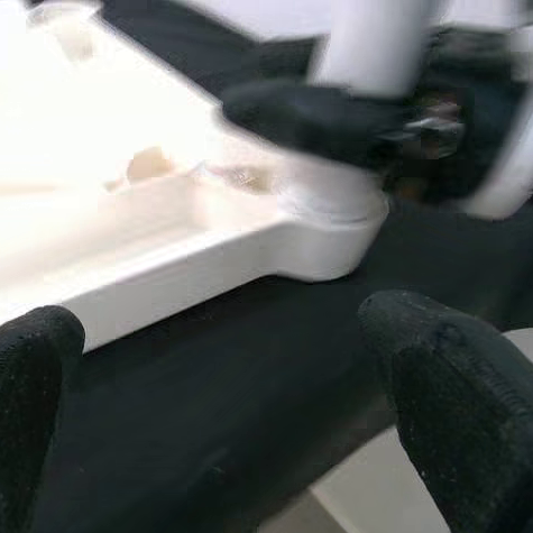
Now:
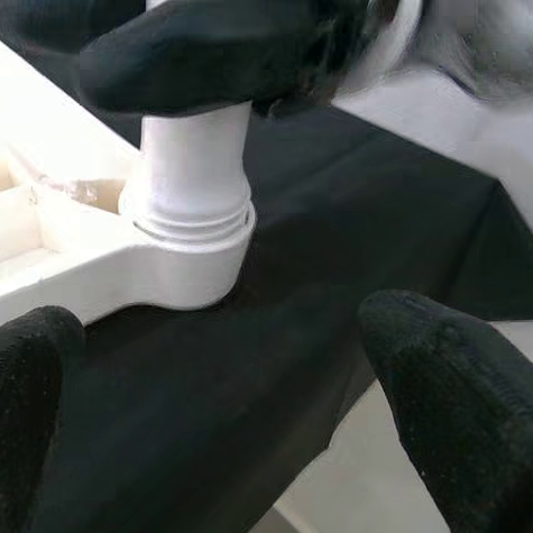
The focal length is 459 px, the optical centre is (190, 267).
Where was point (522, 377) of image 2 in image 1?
on the gripper
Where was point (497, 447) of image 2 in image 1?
on the gripper
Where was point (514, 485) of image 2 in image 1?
on the gripper
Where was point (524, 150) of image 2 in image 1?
out of view
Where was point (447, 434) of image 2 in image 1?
on the gripper
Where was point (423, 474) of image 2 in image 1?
on the gripper
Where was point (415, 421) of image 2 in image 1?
on the gripper
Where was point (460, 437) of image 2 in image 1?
on the gripper
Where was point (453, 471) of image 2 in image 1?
on the gripper
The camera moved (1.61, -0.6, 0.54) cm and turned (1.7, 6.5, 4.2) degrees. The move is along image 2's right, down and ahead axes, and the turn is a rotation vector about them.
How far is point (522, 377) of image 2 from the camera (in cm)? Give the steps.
Same point in image 1: it moves with the camera, so can't triangulate
Depth ≈ 6.2 cm
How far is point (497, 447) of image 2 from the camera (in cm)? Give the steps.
Same point in image 1: it moves with the camera, so can't triangulate
Depth ≈ 6.0 cm
